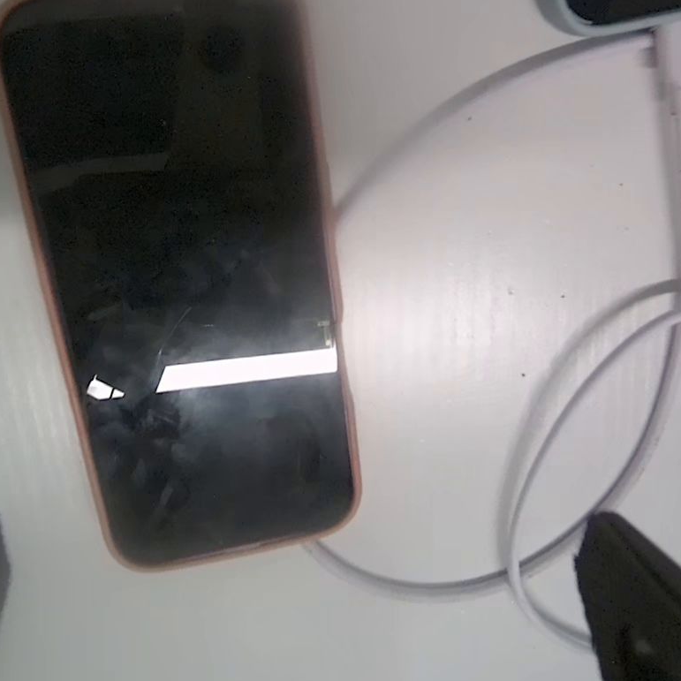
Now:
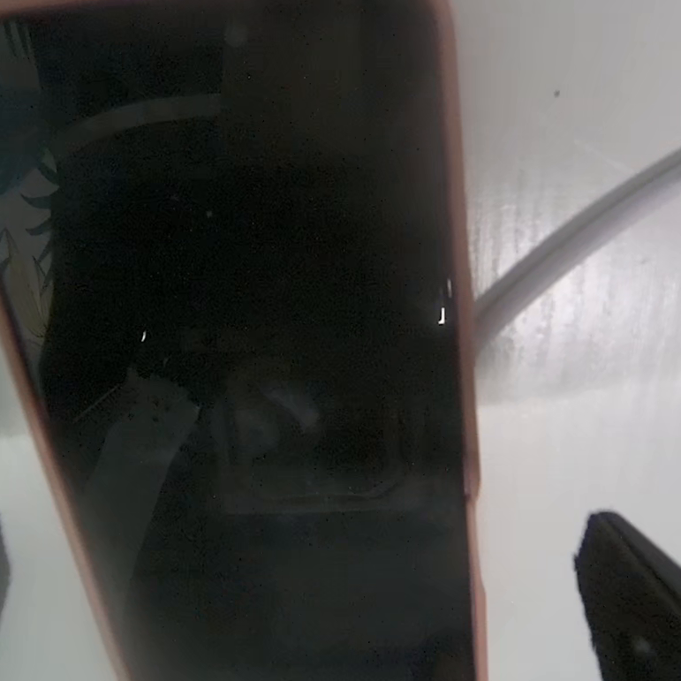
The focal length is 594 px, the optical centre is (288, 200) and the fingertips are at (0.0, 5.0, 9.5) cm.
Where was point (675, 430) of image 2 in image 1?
[480, 290]
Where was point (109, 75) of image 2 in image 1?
[105, 50]
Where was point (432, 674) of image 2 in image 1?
[320, 470]
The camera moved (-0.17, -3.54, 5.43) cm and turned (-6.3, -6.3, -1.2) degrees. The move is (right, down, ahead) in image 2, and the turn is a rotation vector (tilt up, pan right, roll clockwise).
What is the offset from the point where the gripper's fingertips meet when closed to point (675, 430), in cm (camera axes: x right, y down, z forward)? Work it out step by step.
Same point in image 1: (480, 290)
Lens distortion: small
With the camera's turn undone = (480, 290) rotated by (6.3, 6.3, 1.2) degrees = (551, 231)
Disparity in y = 231 - 430 = -199 px
Pixels from centre = 231 - 200 = 31 px
Depth = (focal length * move down - pixels from centre * move ahead) / disparity = (594 * (-3.54) - 31 * 5.43) / (-199) = (-2102.76 - 168.33) / (-199) = -2271.09 / (-199) = 11.4 cm
Right of the camera ≈ 7.4 cm
Down from the camera ≈ 4.1 cm
From the fingertips = (right, down, depth) - fingertips = (7.4, 4.1, 11.4) - (0.0, 5.0, 9.5) = (7.4, -0.9, 1.9) cm
Between the fingers? no
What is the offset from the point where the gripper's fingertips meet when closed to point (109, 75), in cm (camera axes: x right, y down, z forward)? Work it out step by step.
Same point in image 1: (105, 50)
Lens distortion: small, but non-square pixels can throw off triangulation
Depth ≈ 8.3 cm
Right of the camera ≈ -2.5 cm
Down from the camera ≈ -1.6 cm
From the fingertips = (right, down, depth) - fingertips = (-2.5, -1.6, 8.3) - (0.0, 5.0, 9.5) = (-2.5, -6.6, -1.2) cm
Between the fingers? no
